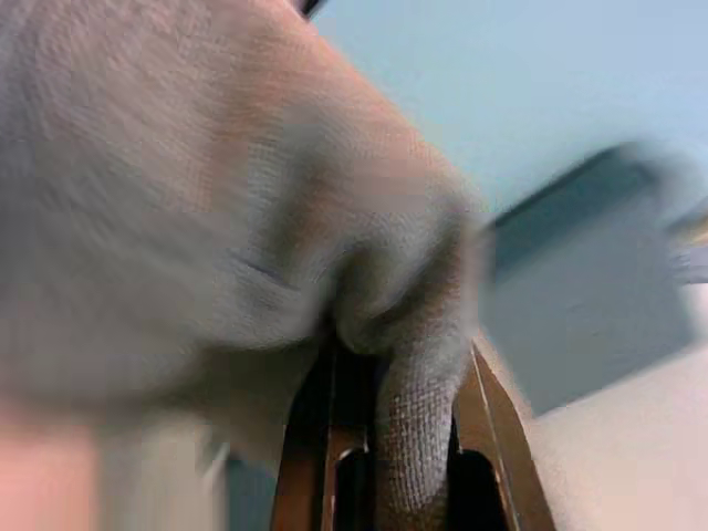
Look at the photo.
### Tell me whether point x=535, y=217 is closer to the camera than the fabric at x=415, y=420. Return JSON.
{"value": false}

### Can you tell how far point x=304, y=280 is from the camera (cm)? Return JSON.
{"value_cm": 7.4}

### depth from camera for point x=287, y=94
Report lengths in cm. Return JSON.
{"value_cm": 6.7}

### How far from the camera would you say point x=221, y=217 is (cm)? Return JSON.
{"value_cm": 6.8}

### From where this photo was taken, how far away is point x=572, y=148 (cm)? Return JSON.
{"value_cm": 80.4}

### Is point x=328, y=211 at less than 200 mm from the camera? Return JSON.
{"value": true}

